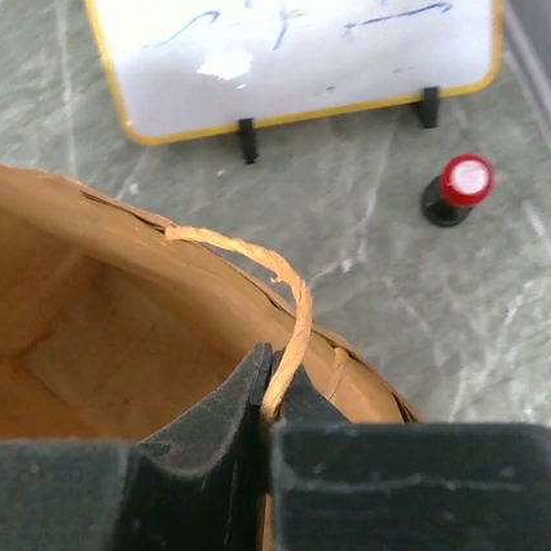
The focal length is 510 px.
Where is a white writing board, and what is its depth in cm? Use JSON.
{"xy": [199, 60], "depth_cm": 38.4}
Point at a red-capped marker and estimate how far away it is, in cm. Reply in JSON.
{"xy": [463, 183], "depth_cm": 34.6}
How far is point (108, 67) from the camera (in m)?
0.386
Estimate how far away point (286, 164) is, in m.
0.431
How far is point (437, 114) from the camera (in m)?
0.426
